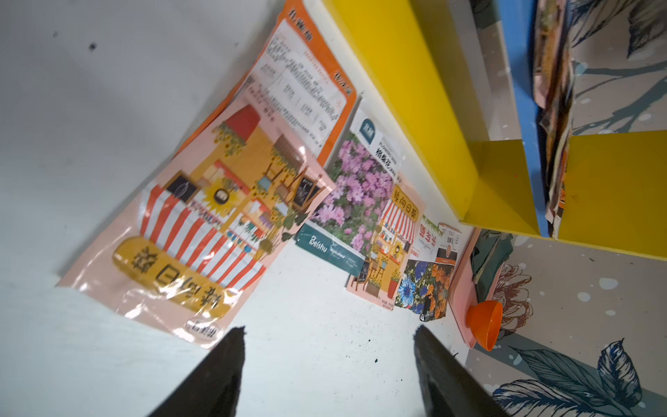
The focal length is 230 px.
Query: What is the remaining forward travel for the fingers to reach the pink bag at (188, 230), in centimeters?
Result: 8.1
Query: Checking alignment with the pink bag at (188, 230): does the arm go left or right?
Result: left
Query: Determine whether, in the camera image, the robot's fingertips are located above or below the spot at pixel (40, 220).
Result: below
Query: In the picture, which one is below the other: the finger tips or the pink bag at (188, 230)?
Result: the finger tips
